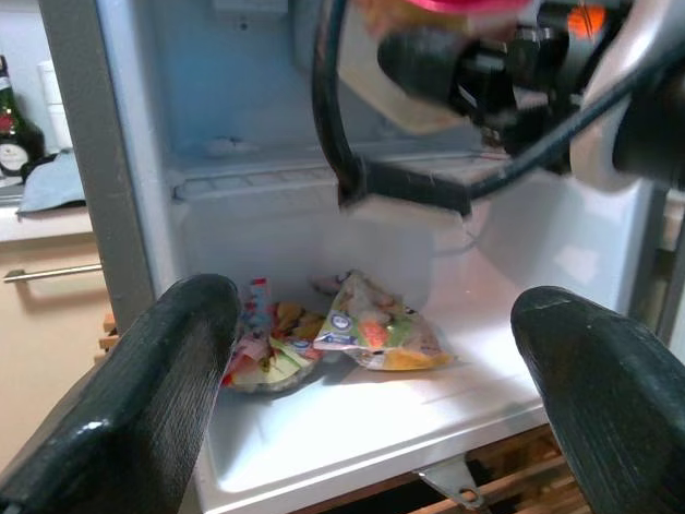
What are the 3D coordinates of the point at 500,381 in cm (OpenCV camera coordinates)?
(14.4, 11.4, 40.5)

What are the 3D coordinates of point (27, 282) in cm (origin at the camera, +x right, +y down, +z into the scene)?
(-43.3, 3.5, 61.1)

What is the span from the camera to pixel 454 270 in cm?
55.1

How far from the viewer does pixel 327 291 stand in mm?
477

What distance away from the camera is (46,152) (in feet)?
2.800

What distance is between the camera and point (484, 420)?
372 millimetres

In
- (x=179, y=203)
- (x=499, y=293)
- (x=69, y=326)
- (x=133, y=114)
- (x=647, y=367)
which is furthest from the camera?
(x=69, y=326)

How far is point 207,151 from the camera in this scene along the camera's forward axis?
479 mm

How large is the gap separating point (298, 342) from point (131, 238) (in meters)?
0.214

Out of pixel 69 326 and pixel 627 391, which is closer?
pixel 627 391

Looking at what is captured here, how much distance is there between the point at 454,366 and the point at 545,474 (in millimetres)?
114

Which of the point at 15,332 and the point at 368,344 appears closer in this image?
the point at 368,344

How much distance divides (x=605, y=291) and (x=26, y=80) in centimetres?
100.4

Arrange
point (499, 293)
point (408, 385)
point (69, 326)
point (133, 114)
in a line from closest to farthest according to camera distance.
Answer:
point (133, 114) < point (408, 385) < point (499, 293) < point (69, 326)

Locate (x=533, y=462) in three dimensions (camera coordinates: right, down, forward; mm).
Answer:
(163, 174, 376)

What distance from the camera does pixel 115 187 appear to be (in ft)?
0.712

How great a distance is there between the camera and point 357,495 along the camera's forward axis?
34.3cm

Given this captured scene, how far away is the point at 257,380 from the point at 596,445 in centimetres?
33.3

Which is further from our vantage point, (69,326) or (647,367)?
(69,326)

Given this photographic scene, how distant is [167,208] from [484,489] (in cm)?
30.8

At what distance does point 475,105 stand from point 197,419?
0.159m

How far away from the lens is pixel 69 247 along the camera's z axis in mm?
613

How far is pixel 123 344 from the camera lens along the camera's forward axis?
68 mm
